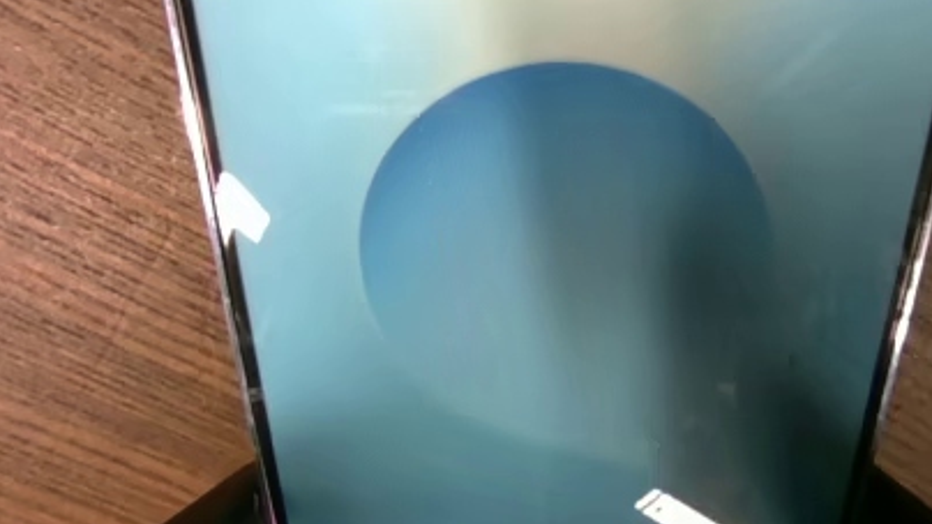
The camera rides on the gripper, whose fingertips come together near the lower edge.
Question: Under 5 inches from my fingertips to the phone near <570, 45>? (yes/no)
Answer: Yes

